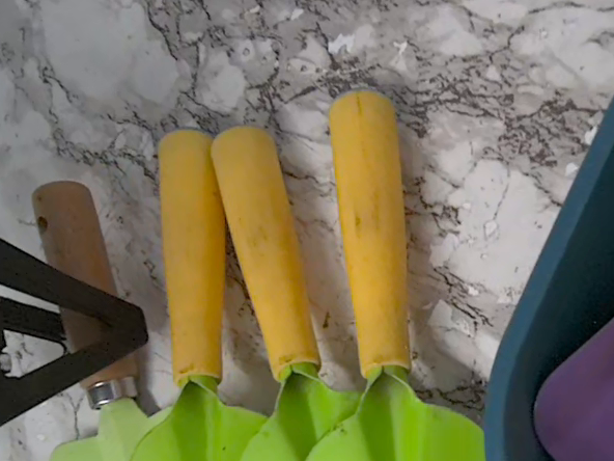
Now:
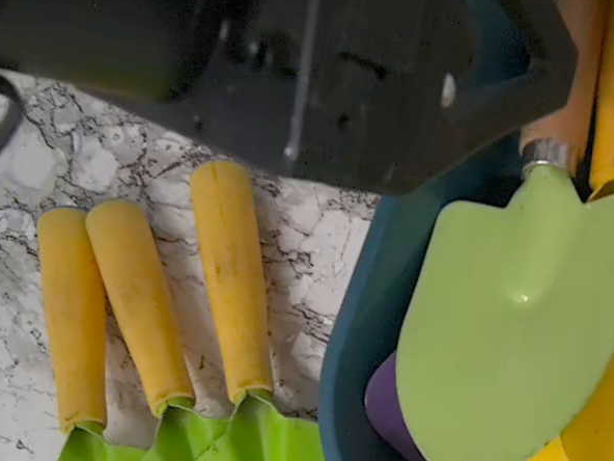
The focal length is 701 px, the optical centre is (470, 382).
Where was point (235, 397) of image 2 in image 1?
[369, 372]
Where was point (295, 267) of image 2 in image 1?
[439, 223]
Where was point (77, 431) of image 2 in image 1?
[190, 385]
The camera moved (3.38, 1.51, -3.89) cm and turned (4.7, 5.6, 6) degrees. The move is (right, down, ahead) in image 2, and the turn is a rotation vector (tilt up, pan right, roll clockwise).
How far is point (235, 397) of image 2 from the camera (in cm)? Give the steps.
In image 1: (369, 372)
Lens distortion: small
Without the rotation = (369, 372) rotated by (-4.7, -5.6, -6) degrees = (300, 444)
Shift in x = 300 − 235 = 65 px
Pixels from centre = 300 − 470 = -170 px
Depth = (focal length × move right − pixels from centre × move ahead) ÷ shift = (701 × 3.38 − (-170) × (-3.89)) ÷ 65 = (2369.38 − 661.3) ÷ 65 = 1708.08 ÷ 65 = 26.3 cm
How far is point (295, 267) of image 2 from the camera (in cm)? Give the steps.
In image 1: (439, 223)
Lens distortion: small, but non-square pixels can throw off triangulation
Depth ≈ 30.0 cm
